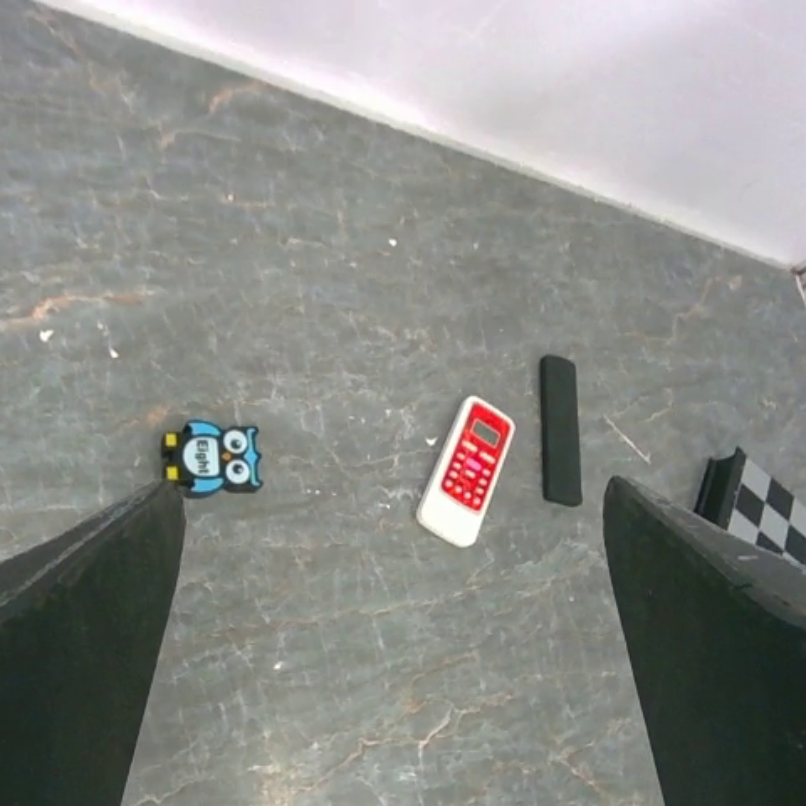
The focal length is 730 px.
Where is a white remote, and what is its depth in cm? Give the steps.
Position in the image: (455, 499)
Opposite edges: (438, 460), (496, 483)
Size in the image = √((496 − 438)² + (483 − 460)²) = 62 px
Physical size ≈ 5.5 cm
Distance = focal length × physical size ÷ size in the image = 730 × 5.5 ÷ 62 = 64.8 cm
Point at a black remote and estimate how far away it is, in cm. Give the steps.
Position in the image: (554, 368)
Opposite edges: (557, 356), (562, 504)
Size in the image = √((562 − 557)² + (504 − 356)²) = 148 px
Physical size ≈ 15.0 cm
Distance = focal length × physical size ÷ size in the image = 730 × 15.0 ÷ 148 = 74.0 cm
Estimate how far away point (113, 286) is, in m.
0.558
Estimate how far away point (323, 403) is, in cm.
60.2
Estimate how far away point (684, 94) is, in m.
0.767
